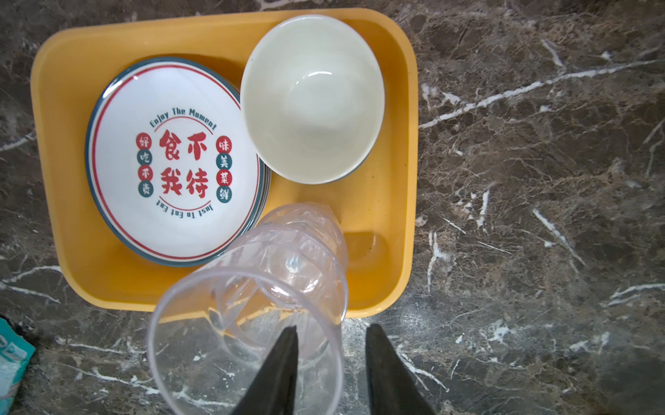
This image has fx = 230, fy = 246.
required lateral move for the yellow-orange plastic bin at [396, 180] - right
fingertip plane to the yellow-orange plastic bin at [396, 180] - 0.161 m
